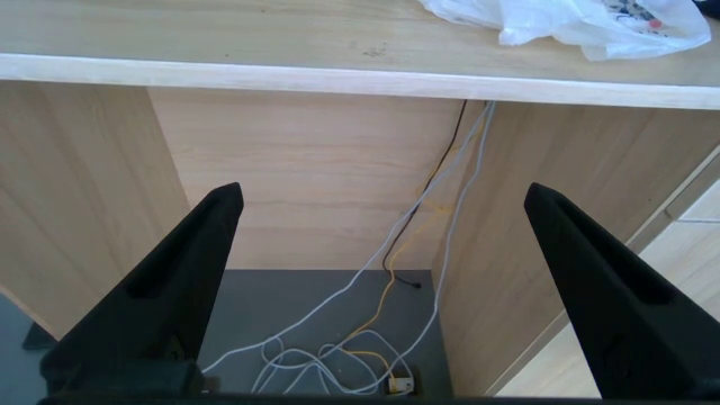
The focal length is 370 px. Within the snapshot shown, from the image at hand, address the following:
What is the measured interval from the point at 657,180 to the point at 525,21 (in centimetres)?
26.1

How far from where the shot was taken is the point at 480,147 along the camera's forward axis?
2.851ft

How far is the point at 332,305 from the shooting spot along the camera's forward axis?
3.936ft

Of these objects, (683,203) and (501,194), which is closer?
(683,203)

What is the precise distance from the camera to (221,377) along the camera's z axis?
1052mm

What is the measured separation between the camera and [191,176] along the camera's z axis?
3.153 ft

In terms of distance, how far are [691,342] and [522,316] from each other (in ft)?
2.27

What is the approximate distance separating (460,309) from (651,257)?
0.62 m

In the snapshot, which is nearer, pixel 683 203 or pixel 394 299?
pixel 683 203

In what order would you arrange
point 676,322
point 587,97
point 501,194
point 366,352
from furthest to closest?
point 366,352 → point 501,194 → point 587,97 → point 676,322

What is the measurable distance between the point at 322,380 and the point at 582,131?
2.968ft

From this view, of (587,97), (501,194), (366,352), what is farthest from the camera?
(366,352)

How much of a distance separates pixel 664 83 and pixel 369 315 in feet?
3.41

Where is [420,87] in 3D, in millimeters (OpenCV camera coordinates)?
(38, -78, 235)

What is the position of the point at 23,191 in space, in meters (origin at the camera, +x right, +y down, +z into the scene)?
(-0.452, -0.026, 0.497)

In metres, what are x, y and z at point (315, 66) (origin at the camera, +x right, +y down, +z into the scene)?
(-0.027, -0.089, 0.230)

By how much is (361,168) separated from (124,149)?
0.52 metres

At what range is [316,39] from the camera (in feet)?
0.88

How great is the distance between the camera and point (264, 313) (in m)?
1.18

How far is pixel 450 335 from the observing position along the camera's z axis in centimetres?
109.0

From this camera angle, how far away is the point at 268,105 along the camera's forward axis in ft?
2.72

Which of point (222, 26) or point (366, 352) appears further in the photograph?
point (366, 352)

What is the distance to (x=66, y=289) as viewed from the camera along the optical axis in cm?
58.3
